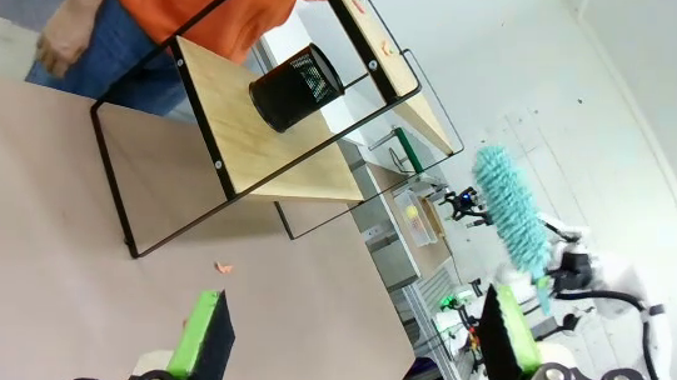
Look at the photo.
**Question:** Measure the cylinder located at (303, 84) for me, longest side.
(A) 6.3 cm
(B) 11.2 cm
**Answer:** (B)

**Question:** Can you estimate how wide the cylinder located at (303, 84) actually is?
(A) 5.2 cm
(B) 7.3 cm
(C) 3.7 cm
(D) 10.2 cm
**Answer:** (B)

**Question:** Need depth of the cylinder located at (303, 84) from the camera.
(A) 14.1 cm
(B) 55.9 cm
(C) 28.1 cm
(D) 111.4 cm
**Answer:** (B)

